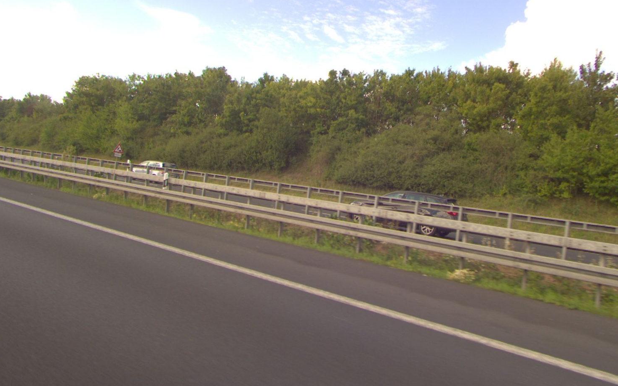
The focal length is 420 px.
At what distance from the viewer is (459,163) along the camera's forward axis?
100ft

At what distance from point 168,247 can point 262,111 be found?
3425cm

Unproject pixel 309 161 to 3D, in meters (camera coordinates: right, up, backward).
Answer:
(0.09, 2.96, -40.63)

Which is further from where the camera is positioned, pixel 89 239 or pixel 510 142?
pixel 510 142

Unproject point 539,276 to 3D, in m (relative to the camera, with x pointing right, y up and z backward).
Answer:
(5.07, -1.79, -8.73)

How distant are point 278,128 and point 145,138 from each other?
22.5m

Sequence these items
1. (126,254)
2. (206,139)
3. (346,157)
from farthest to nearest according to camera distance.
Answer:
(206,139) > (346,157) > (126,254)

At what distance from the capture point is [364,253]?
1014 centimetres

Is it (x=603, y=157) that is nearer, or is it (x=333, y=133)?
(x=603, y=157)

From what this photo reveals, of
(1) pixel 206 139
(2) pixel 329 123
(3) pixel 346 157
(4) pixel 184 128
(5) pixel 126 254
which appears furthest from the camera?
(4) pixel 184 128

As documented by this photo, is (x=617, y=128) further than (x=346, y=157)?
No

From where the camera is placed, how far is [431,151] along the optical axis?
1264 inches

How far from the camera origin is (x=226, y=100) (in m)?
47.7

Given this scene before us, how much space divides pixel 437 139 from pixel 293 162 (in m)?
14.5

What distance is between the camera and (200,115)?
51671 mm

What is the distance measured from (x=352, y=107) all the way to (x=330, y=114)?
8.06ft

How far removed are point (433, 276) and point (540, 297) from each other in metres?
2.07

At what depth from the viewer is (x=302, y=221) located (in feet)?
36.9

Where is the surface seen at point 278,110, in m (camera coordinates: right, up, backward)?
(-2.91, 7.80, -41.30)

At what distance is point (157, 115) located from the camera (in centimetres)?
5598

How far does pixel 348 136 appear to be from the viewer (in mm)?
38549

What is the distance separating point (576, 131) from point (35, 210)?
2820cm

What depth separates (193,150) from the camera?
46678 mm
